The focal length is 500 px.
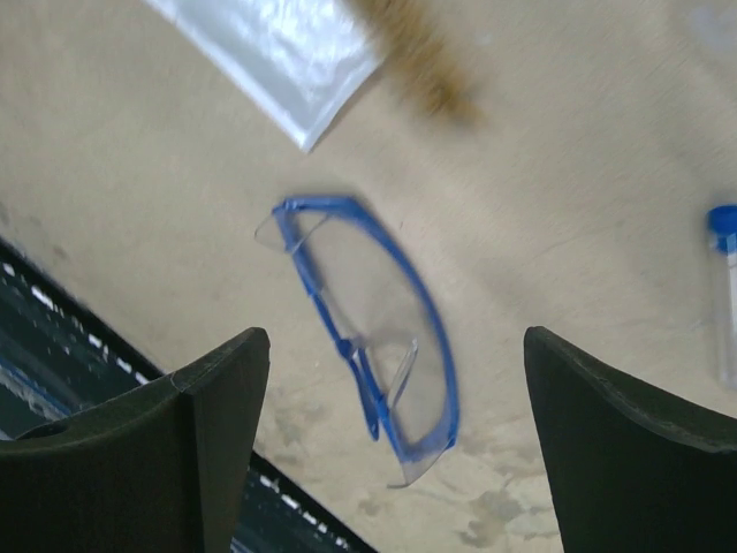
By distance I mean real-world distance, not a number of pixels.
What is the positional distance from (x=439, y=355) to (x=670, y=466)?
7.02 inches

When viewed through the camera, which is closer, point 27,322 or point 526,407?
point 526,407

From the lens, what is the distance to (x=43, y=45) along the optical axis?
0.228m

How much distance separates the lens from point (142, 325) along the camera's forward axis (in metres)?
0.278

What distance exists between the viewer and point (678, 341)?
0.212 m

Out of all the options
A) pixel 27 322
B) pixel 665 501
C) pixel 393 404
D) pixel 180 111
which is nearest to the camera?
pixel 665 501

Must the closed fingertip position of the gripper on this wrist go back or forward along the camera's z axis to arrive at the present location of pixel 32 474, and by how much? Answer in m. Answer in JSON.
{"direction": "back", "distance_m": 0.093}

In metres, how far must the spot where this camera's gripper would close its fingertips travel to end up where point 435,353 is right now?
0.099

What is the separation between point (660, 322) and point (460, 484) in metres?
0.138

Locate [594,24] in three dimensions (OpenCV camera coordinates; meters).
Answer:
(0.081, -0.090, 0.175)

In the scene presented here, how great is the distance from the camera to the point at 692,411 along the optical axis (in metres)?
0.080

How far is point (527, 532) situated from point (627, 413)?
0.236 meters

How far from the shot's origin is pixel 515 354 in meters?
0.234

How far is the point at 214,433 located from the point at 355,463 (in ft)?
0.633

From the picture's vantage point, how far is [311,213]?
23.0 centimetres

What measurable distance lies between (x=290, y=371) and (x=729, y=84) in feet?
0.756

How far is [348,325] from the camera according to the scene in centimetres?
24.9

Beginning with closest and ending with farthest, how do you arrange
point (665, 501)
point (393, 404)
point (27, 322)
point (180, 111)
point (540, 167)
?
point (665, 501), point (540, 167), point (180, 111), point (393, 404), point (27, 322)

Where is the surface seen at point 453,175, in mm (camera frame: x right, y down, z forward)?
(36, -42, 208)

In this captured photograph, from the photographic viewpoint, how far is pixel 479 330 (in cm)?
23.3

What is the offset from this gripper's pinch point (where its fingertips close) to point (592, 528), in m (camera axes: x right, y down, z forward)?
(0.036, 0.032, -0.055)

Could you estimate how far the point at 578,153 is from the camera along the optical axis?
7.59 inches

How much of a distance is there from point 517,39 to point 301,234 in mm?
122

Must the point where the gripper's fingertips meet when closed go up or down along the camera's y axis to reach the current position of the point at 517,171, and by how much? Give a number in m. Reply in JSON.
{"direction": "up", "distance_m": 0.061}

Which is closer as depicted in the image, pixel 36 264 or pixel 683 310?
pixel 683 310

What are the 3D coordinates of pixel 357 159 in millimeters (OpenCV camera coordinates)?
(-4, -50, 215)

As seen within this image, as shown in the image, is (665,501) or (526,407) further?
(526,407)
